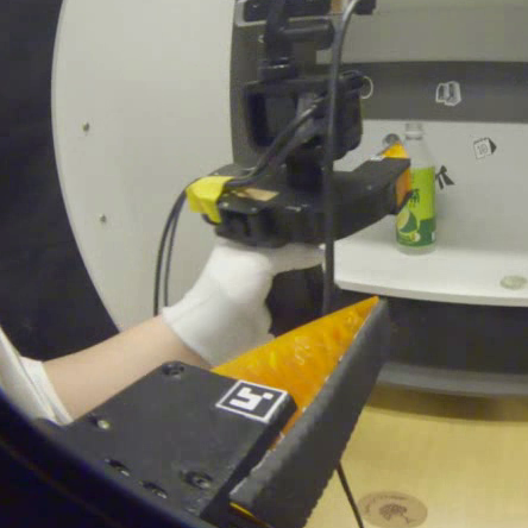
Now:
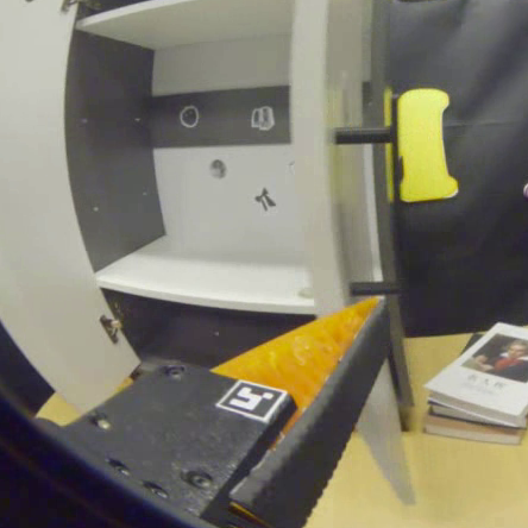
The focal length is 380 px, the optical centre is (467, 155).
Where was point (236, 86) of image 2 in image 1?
[420, 58]
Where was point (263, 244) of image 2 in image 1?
[437, 222]
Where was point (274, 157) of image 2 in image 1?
[462, 134]
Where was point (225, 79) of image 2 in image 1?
[408, 50]
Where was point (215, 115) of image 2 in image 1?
[396, 88]
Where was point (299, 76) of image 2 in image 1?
out of view
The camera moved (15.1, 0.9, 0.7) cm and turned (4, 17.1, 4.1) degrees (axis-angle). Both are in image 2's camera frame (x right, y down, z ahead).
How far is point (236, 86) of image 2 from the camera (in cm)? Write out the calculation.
Match in image 1: (420, 58)
Lens distortion: too large to triangulate
Depth ≈ 61.9 cm
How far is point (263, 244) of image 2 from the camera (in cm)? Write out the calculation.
Match in image 1: (437, 222)
Lens distortion: too large to triangulate
Depth ≈ 66.4 cm
